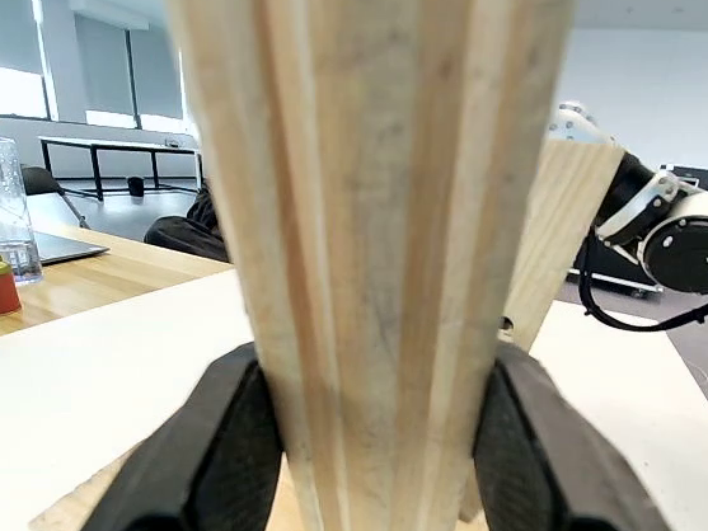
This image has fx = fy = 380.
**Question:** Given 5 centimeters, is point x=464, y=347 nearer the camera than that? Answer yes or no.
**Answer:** No.

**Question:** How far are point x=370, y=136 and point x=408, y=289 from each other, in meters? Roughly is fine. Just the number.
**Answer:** 0.02

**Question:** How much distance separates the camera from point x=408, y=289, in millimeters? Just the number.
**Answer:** 60

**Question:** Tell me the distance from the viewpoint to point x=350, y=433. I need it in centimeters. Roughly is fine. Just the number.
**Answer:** 7

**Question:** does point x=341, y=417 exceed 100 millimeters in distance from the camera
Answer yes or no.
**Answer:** No.

